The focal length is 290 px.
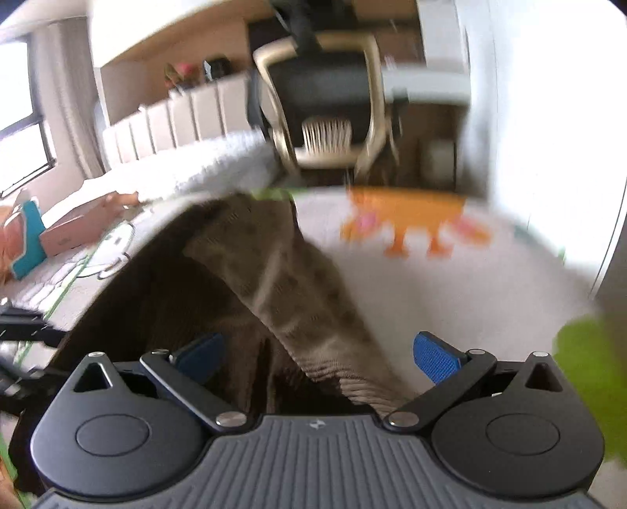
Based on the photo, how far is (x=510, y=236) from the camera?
295mm

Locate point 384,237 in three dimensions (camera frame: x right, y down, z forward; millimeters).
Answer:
(74, -34, 328)

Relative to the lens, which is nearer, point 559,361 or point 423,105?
point 559,361

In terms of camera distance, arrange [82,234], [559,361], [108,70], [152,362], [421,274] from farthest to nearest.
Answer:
1. [108,70]
2. [82,234]
3. [421,274]
4. [559,361]
5. [152,362]

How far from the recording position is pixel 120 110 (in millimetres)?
1561

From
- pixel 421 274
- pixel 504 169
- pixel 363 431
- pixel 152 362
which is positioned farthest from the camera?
pixel 504 169

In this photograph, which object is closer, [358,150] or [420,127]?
[358,150]

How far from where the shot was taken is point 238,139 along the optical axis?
1205 mm

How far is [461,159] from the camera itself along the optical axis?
1.474 metres

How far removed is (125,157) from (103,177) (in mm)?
238

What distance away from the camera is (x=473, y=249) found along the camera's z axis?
284 mm

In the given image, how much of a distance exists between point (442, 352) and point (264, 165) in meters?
1.063

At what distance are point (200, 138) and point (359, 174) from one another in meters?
0.973

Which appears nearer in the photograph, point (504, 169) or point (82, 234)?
point (82, 234)

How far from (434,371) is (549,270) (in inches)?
9.59

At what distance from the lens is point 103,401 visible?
0.171ft

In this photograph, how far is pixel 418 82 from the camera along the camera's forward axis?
1112 mm

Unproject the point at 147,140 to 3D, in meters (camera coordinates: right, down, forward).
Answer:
(-1.064, -0.785, 1.475)

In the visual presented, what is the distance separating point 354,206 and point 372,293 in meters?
0.177

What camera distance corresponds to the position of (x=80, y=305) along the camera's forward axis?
0.315 metres

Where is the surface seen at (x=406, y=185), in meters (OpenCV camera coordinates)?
(0.541, -0.504, 1.717)

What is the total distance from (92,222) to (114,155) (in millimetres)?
1519

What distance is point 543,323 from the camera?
0.187 metres
